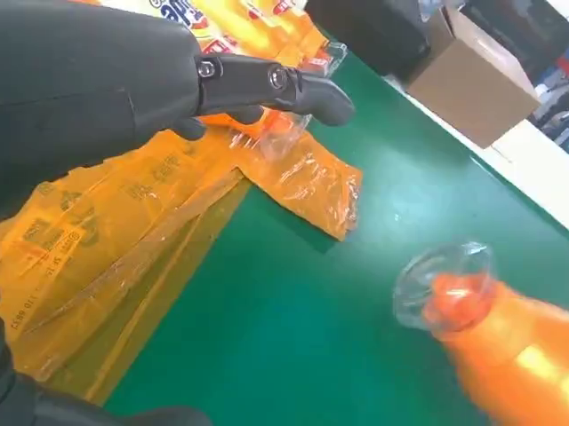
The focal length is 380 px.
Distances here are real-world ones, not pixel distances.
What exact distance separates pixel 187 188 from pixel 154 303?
0.10 meters

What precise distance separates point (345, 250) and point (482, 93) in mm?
518

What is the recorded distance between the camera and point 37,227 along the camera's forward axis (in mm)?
222

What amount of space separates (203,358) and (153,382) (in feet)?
0.11

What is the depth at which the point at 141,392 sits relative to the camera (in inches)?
8.04

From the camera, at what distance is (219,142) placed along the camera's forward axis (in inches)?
14.10

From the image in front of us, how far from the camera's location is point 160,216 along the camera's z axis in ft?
0.91

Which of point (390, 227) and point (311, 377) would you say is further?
point (390, 227)

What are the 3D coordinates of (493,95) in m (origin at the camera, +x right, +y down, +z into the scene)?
(0.380, -0.215, 0.709)

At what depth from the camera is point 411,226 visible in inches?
18.35

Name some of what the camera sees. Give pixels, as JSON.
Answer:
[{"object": "bottle", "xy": [522, 346]}]

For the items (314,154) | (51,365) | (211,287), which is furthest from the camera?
(314,154)

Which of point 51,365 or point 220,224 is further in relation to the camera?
point 220,224

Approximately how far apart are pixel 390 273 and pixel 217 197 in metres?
0.19

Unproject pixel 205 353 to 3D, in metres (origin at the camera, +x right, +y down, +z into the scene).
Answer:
(-0.050, 0.089, 0.238)

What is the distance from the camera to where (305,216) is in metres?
0.36

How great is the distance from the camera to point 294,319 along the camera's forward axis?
292 millimetres

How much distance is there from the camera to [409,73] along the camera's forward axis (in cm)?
74.4
